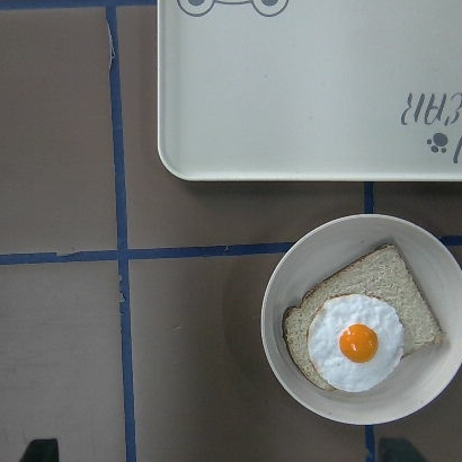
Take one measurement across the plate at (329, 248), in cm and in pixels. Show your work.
True size ≈ 19.8 cm
Opposite edges: (366, 214), (366, 424)
Size in pixels = 424 − 214 = 210 px
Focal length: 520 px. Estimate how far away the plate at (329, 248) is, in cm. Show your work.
Distance = focal length × true size ÷ size in pixels = 520 × 19.8 ÷ 210 = 49.0 cm
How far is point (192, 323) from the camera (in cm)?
51.0
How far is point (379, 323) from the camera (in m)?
0.485
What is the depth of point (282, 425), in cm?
51.9
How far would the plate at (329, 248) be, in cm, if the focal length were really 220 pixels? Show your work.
Distance = focal length × true size ÷ size in pixels = 220 × 19.8 ÷ 210 = 20.7 cm
